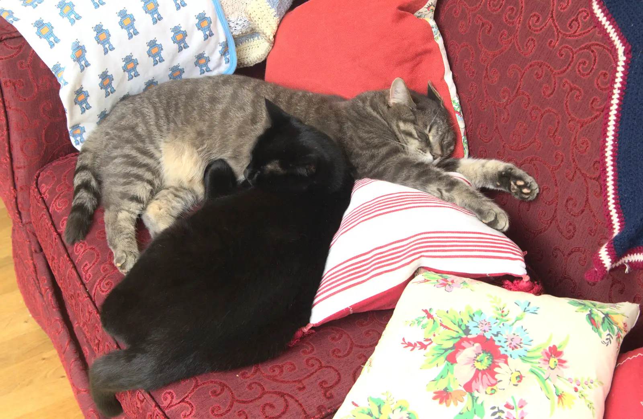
Please tell me how long the sleeping tabby cat at pixel <229, 129> is. Answer in a sentence.

The span of the sleeping tabby cat at pixel <229, 129> along its longest direction is 771 mm.

How far off is the sleeping tabby cat at pixel <229, 129> from the red and white striped cushion at pixel <404, 248>? Answer in a sentence.

The vector from the red and white striped cushion at pixel <404, 248> to the sleeping tabby cat at pixel <229, 129> has a length of 418 mm.

What is the distance between the camera and the red and white striped cushion at pixel <404, 248>? Answer in a sentence.

Along the camera's viewing axis, the red and white striped cushion at pixel <404, 248> is 732 mm out.

If I'm looking through this camera, how far away is the sleeping tabby cat at pixel <229, 129>? Answer in a sentence.

Measured from the camera, the sleeping tabby cat at pixel <229, 129> is 993 mm away.

